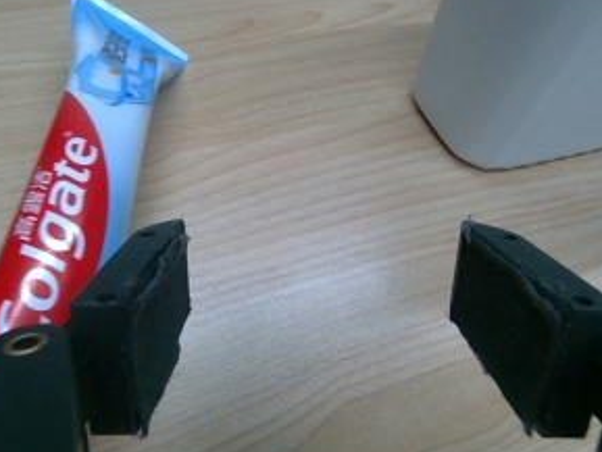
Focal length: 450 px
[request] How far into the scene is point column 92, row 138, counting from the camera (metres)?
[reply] approximately 0.146 m
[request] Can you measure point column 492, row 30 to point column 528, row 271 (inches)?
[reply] approximately 5.1 in
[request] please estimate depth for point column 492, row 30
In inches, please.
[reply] approximately 6.8 in
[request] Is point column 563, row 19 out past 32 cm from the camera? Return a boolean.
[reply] false
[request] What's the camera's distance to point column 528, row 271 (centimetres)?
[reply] approximately 7.8 cm
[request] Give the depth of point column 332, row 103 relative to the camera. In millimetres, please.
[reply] approximately 227 mm
